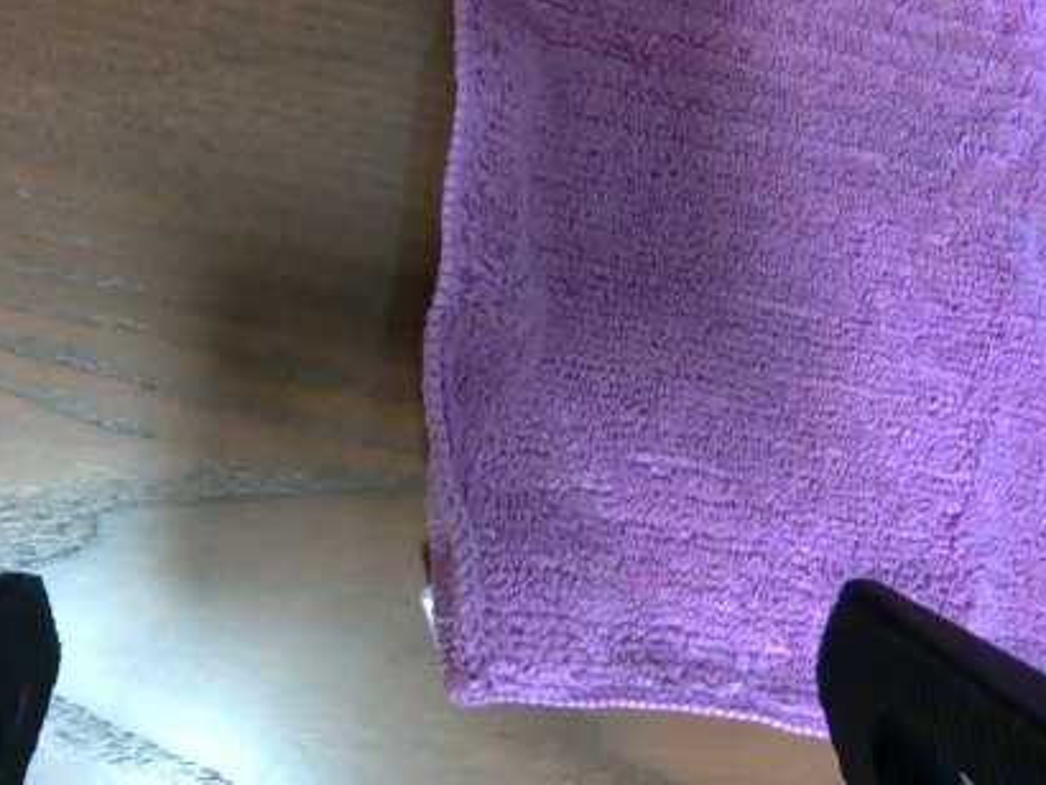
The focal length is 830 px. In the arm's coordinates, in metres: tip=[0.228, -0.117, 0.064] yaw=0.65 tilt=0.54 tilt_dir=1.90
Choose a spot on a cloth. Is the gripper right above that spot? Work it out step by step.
Cloth: pixel (835, 350)
Spot straight below the gripper: (357, 510)
Gap right in the image ~ 0.107 m
Gap up in the image ~ 0.033 m
Image right, in the arm's axes = (cos(yaw), sin(yaw)) = (cos(0.65), sin(0.65)) = (0.796, 0.605)
Image up, in the arm's axes = (-sin(yaw), cos(yaw)) = (-0.605, 0.796)
Move = gap right * image right + gap up * image up = 0.107 * (0.796, 0.605) + 0.033 * (-0.605, 0.796) = (0.065, 0.091) m
New position = tip + move = (0.228, -0.117) + (0.065, 0.091) = (0.293, -0.026) m
Length of the move = sqrt(0.065**2 + 0.091**2) = 0.112 m
Lined up (within 0.02 m)? 0.112 >= 0.02, so no
